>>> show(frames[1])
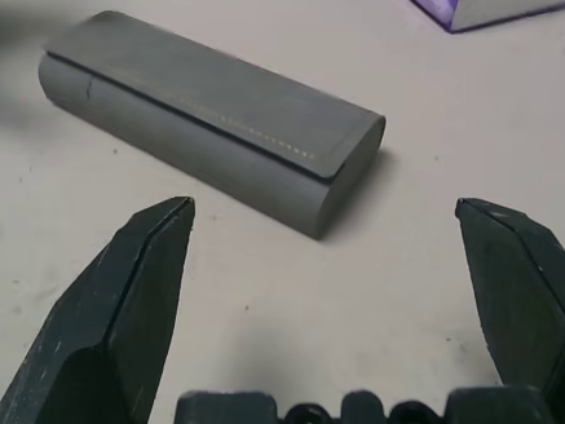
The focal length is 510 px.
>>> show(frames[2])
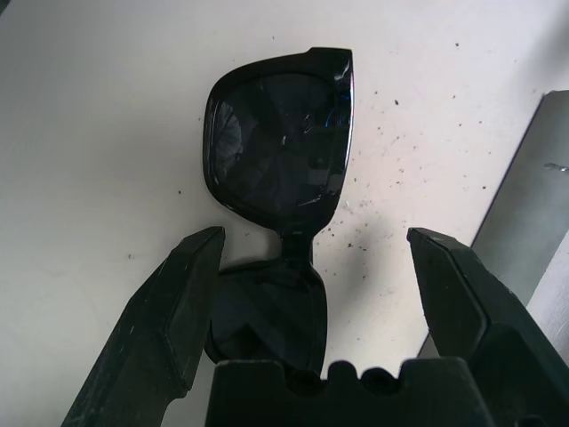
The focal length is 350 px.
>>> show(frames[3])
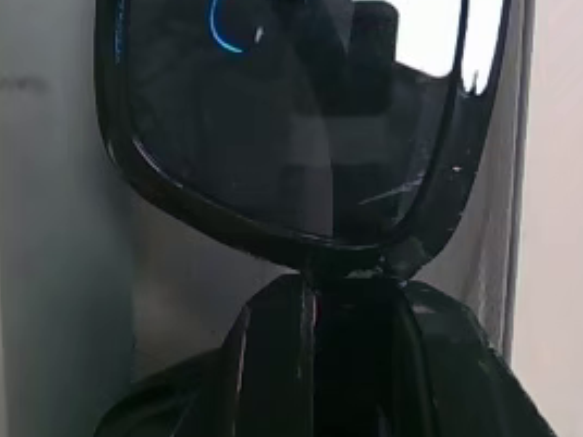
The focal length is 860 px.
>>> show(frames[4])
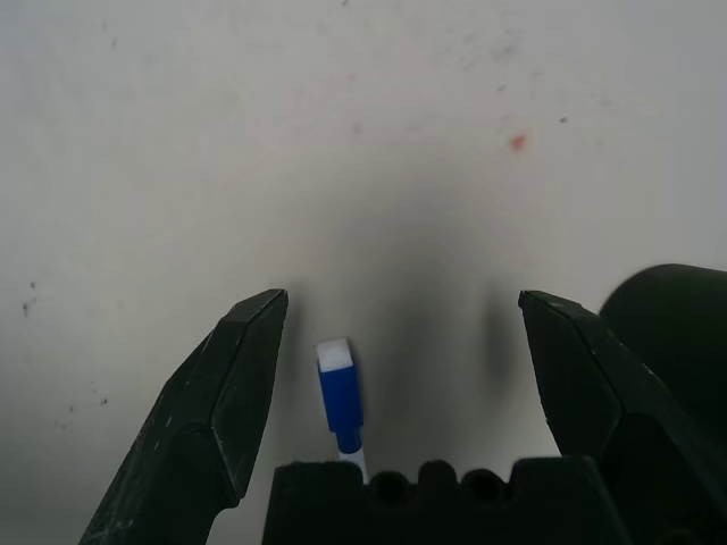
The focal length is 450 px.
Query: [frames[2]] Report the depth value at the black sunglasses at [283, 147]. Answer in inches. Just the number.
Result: 4.8
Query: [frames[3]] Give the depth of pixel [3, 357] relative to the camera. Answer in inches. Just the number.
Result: 6.2
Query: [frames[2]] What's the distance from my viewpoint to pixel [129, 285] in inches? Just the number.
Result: 5.3
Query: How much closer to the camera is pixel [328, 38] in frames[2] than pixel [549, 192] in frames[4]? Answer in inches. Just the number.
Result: 1.6
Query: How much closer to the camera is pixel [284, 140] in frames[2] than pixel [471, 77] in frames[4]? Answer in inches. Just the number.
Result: 1.2
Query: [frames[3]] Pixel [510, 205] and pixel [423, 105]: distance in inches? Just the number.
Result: 1.9
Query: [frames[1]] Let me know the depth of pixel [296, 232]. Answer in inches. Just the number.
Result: 8.0
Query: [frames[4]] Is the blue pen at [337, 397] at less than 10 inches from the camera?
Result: Yes
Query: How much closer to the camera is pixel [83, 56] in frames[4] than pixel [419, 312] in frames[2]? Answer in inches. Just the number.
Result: 1.8
